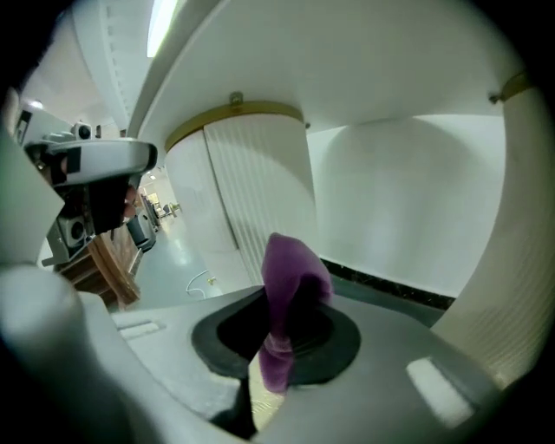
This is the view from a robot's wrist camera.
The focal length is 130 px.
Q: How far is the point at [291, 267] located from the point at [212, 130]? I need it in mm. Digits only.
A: 220
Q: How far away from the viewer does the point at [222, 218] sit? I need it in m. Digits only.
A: 0.220
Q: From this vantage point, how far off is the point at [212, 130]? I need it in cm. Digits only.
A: 16.5
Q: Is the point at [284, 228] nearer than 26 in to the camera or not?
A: Yep
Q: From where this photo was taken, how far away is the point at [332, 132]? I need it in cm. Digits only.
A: 44.0
